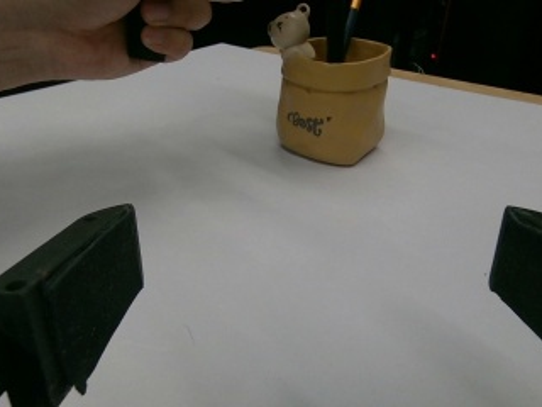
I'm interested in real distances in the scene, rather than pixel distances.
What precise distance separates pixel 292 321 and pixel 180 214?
4.39 inches

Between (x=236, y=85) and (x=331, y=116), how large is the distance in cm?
23.4

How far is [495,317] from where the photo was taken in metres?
0.160

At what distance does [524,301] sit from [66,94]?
20.32 inches

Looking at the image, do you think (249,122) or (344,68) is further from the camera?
(249,122)

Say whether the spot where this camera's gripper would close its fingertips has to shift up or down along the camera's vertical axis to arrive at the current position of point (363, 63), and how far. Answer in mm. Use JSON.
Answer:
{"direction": "up", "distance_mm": 96}

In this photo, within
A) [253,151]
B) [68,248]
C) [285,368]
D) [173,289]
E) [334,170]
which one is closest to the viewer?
[68,248]

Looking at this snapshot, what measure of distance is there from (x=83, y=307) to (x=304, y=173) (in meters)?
0.217

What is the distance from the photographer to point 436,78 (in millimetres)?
501

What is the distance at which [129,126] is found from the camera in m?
0.368

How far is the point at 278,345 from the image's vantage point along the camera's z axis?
0.519ft

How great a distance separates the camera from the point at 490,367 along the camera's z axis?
14.2cm

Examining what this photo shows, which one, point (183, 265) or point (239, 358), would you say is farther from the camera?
point (183, 265)

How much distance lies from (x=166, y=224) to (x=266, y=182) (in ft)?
0.251

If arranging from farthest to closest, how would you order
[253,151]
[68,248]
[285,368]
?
1. [253,151]
2. [285,368]
3. [68,248]

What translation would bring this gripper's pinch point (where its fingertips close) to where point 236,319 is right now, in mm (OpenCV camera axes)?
(-28, 47, 59)

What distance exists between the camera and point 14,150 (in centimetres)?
33.8

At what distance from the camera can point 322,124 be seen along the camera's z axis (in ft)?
0.853

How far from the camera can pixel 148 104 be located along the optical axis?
416 millimetres

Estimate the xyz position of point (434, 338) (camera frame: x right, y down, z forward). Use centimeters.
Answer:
(7.0, 5.7, 15.4)

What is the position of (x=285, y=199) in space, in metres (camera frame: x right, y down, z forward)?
(0.010, -0.003, 0.247)

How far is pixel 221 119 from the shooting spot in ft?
1.210

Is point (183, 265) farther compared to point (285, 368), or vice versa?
point (183, 265)

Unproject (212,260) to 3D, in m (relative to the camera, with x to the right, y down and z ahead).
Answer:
(-0.032, 0.031, 0.204)

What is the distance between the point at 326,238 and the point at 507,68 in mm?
1611

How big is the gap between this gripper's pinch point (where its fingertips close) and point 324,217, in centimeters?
11.8

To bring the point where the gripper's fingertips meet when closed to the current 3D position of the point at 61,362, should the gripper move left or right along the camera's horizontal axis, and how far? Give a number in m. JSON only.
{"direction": "left", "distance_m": 0.047}
